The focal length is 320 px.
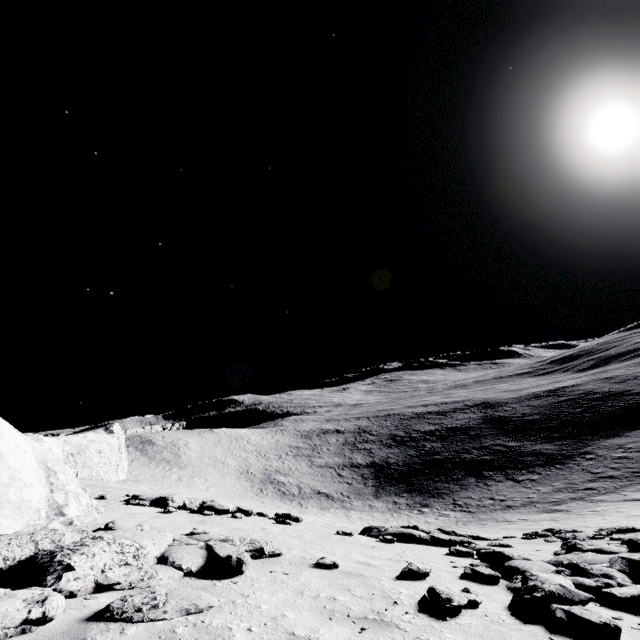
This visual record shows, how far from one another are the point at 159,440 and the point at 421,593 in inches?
3005

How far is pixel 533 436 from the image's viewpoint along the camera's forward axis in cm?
5628

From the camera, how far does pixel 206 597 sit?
143 inches

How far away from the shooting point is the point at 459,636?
334 cm

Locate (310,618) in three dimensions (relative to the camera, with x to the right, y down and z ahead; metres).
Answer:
(-0.11, 3.35, 3.59)

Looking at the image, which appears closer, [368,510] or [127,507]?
[127,507]

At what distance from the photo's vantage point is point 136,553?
15.8ft

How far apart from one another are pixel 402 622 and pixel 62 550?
4.31 meters

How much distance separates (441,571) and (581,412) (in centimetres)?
7070

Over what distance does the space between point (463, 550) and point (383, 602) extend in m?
5.45

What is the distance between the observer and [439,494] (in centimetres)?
4622

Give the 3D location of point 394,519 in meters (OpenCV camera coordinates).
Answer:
(9.12, 24.43, 39.19)

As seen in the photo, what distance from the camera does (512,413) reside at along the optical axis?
7244 centimetres

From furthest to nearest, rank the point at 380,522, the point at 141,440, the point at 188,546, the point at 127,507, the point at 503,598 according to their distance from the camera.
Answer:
the point at 141,440, the point at 380,522, the point at 127,507, the point at 188,546, the point at 503,598

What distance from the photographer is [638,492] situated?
28.0 metres

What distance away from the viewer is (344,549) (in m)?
8.16

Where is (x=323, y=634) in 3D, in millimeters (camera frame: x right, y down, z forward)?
(35, 3171, 3227)

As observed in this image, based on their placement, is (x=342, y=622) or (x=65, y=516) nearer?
(x=342, y=622)

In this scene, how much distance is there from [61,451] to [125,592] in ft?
135

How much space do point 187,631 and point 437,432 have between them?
8059cm

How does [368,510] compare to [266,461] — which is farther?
[266,461]

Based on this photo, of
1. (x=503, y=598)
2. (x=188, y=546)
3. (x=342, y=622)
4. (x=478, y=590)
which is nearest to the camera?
(x=342, y=622)

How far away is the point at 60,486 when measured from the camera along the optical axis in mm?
8836
